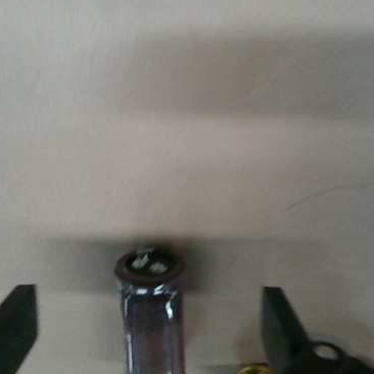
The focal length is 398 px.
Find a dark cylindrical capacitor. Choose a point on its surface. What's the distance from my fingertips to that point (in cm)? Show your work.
Where the fingertips would meet: pixel (149, 309), depth: about 16.4 cm
Dark cylindrical capacitor: pixel (148, 325), depth: about 15.9 cm
Ahead = object depth - fingertip depth = 15.9 - 16.4 = -0.5 cm
Right of the fingertips: about 0.0 cm
Down from the fingertips: about 0.5 cm
Total distance = sqrt(ahead^2 + right^2 + down^2) = sqrt((-0.5)^2 + 0.0^2 + 0.5^2) = 0.7 cm
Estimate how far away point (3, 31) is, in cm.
16.3
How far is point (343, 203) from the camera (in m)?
0.17
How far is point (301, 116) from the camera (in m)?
0.16
